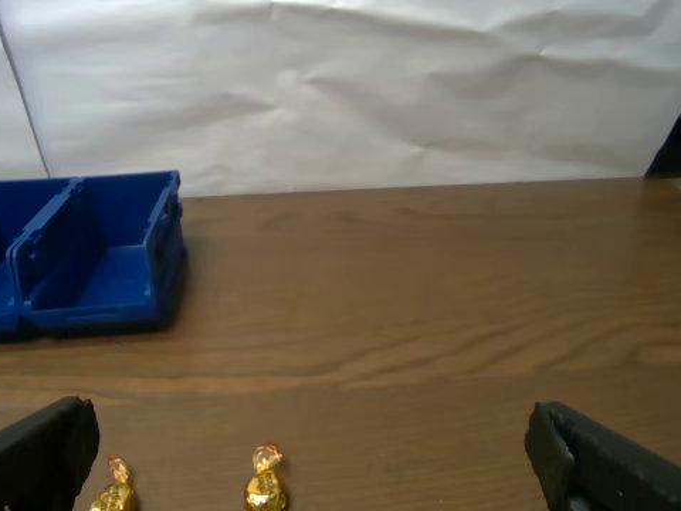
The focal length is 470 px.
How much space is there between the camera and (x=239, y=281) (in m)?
0.434

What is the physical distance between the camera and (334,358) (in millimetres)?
347

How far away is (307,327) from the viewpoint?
0.380m

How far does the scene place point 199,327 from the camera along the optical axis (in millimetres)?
376

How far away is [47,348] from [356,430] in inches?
9.85

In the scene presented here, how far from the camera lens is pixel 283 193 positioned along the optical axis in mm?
612

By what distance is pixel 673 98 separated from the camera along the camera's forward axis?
2.026 feet

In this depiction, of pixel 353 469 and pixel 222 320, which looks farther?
pixel 222 320

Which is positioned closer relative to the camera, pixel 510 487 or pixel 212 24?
pixel 510 487

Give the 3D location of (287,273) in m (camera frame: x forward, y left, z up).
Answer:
(0.447, 0.052, -0.017)

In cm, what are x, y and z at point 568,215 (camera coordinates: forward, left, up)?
(56.5, -26.9, 4.8)

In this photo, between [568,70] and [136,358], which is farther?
[568,70]

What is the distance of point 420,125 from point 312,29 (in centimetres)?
17.4

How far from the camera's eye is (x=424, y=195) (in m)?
0.611

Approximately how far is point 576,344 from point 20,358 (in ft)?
1.407

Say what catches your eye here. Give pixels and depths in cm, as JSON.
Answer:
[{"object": "blue tray", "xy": [21, 256], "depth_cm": 32.9}]

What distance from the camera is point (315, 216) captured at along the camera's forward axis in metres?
0.555

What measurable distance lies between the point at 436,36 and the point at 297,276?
0.324 meters
